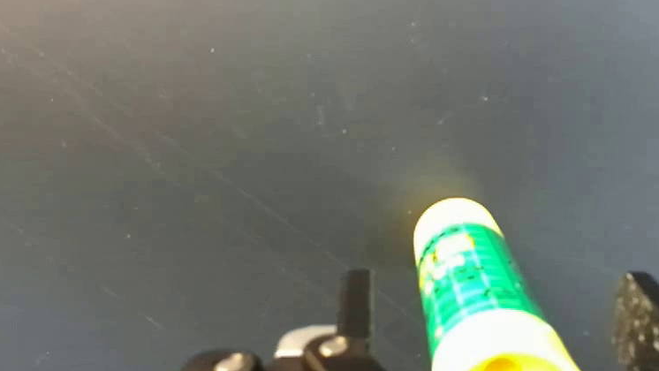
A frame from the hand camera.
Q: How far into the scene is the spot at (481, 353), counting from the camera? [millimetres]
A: 128 millimetres from the camera.
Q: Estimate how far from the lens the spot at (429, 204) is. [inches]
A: The camera is 9 inches from the spot at (429, 204).
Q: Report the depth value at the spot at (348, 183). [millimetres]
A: Around 233 millimetres.
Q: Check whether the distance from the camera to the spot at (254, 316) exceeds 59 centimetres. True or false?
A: False
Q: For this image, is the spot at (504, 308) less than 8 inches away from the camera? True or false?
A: True
